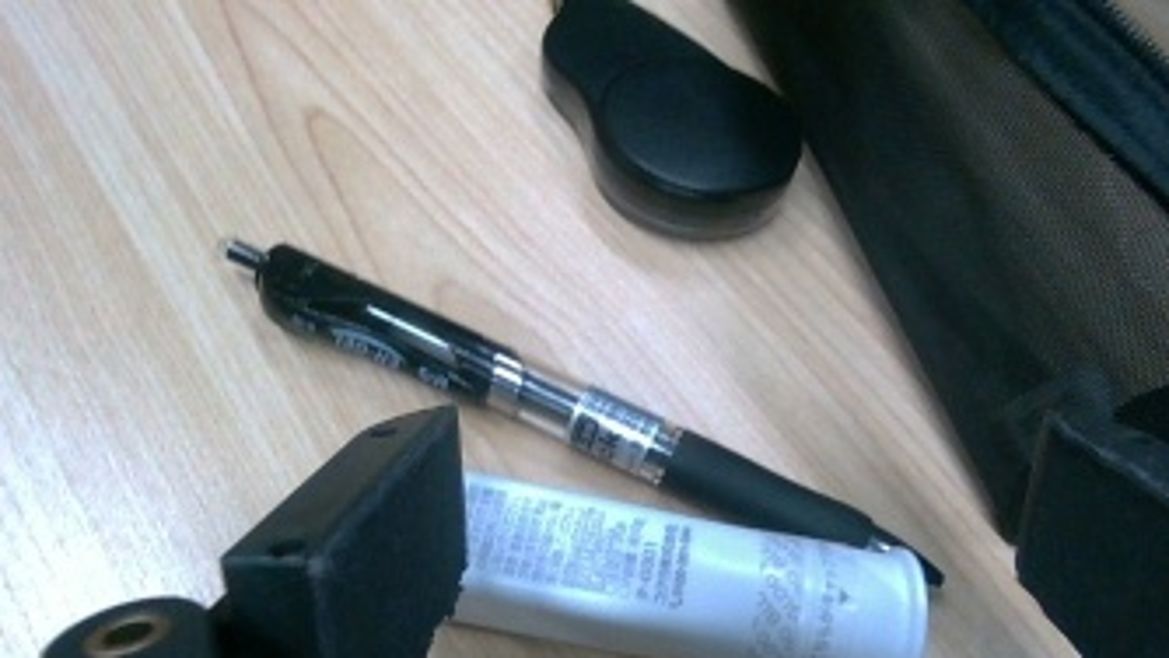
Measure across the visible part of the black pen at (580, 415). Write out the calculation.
Actual span ~ 1.1 cm
Endpoints: (568, 443), (593, 389)
Span in pixels = sqrt((593 - 568)**2 + (443 - 389)**2) = 60 px
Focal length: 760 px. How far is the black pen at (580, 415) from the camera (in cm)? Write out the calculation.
Distance = focal length * actual span / span in pixels = 760 * 1.1 / 60 = 13.9 cm
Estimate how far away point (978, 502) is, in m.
0.157
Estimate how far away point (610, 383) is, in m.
0.156
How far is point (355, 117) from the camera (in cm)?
17.9
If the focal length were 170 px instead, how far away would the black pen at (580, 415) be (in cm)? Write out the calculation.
Distance = focal length * actual span / span in pixels = 170 * 1.1 / 60 = 3.1 cm
